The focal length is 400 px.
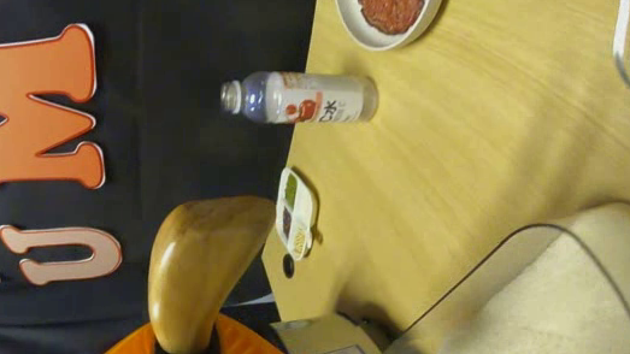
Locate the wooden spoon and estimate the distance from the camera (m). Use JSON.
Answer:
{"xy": [199, 270], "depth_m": 0.095}

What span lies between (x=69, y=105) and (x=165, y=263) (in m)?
0.661

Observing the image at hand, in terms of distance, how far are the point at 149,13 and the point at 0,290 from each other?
1086mm

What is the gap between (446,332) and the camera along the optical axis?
14.80 inches

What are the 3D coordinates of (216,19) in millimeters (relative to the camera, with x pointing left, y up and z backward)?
(154, 305, -598)

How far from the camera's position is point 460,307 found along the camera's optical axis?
0.363m

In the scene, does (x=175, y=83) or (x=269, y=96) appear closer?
(x=269, y=96)

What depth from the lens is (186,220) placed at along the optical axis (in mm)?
94

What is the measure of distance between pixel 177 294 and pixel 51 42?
0.625 meters

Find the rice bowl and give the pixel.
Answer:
(542, 330)

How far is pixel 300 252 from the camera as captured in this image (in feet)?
2.515

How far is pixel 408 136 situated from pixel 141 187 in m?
0.599

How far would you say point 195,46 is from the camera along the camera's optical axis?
0.617 m

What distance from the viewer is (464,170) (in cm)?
36.9

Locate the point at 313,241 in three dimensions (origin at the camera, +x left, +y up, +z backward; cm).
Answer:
(-0.2, -13.9, -74.3)

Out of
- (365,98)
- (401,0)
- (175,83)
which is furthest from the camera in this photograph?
(175,83)

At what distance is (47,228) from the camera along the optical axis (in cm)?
76.9

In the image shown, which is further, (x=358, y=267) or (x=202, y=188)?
(x=202, y=188)

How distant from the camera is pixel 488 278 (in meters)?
0.332
